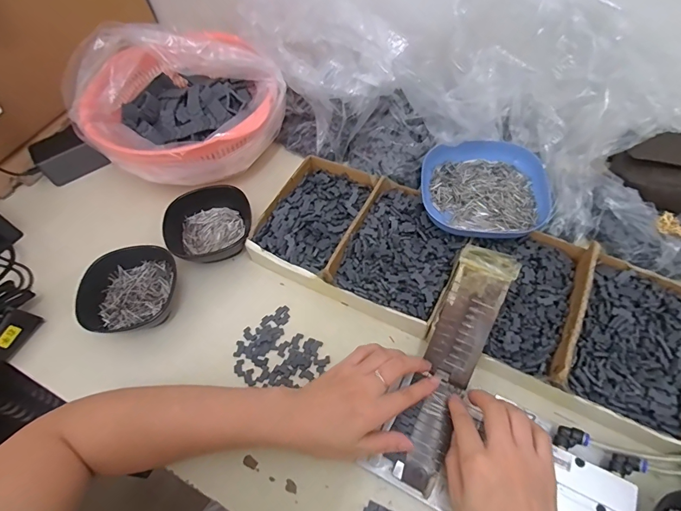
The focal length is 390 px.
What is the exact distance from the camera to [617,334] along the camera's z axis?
397mm

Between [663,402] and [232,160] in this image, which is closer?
[663,402]

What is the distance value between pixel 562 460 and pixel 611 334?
0.466ft

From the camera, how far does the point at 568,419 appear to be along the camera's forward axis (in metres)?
0.387

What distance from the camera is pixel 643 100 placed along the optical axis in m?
0.427

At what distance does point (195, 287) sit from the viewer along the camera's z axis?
48.4 cm

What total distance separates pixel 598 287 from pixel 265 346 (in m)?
0.365

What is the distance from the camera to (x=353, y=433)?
341 millimetres

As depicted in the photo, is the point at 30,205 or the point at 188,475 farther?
the point at 30,205

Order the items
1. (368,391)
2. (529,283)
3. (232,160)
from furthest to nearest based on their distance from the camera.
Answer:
(232,160), (529,283), (368,391)

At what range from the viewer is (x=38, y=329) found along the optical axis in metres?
0.463

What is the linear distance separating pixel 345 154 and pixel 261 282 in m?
0.224

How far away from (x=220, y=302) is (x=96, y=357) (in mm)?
149

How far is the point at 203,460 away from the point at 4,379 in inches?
14.28

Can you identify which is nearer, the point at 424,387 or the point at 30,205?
the point at 424,387

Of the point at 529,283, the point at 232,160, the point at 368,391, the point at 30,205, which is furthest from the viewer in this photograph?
the point at 30,205

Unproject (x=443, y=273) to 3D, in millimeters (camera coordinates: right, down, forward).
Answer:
(116, 20, 438)

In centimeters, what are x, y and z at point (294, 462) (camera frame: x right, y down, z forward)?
(-4.5, 20.2, 38.1)

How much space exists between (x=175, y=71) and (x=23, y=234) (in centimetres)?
31.4

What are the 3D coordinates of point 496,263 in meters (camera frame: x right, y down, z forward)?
(0.153, 0.008, 0.383)

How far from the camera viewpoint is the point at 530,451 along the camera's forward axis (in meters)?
0.307

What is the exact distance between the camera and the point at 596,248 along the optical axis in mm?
407

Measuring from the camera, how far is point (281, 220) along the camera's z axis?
49.6 centimetres
